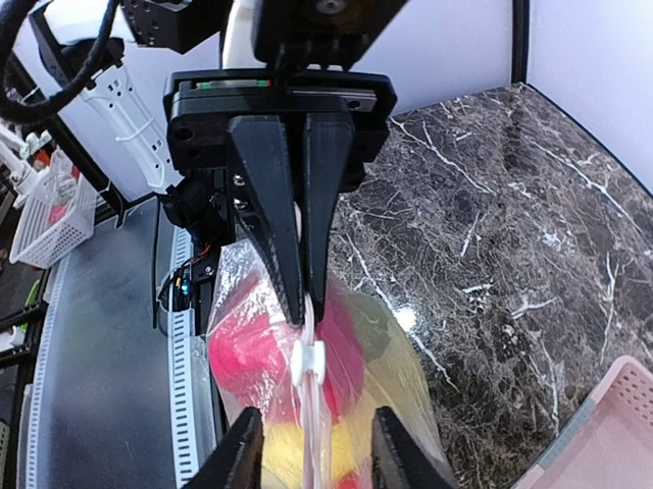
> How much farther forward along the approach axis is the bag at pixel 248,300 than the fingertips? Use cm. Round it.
The bag at pixel 248,300: 7 centimetres.
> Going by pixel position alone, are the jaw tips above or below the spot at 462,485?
In the picture, the jaw tips are above the spot at 462,485.
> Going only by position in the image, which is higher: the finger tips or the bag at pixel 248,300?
In the image, the bag at pixel 248,300 appears higher than the finger tips.
